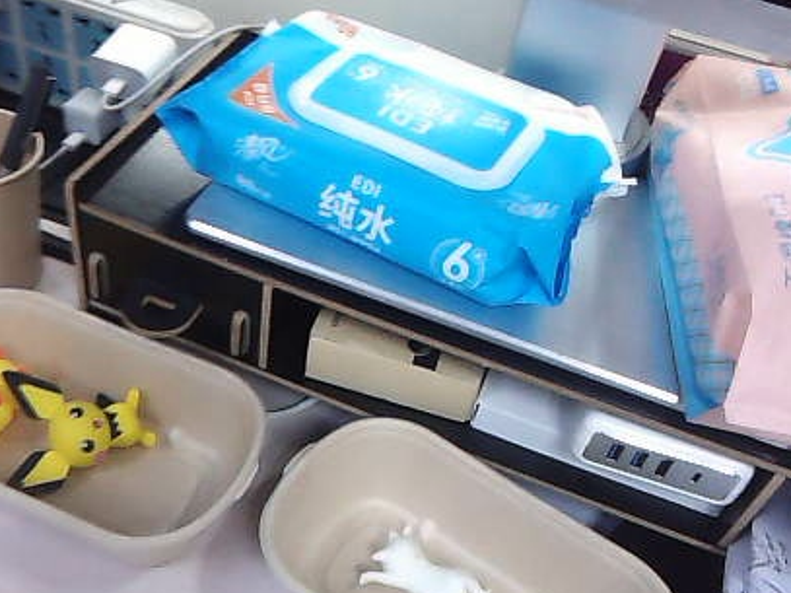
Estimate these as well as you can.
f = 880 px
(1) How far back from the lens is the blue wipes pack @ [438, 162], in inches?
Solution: 15.7 inches.
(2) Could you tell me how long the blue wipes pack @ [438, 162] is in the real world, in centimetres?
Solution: 18.8 centimetres.
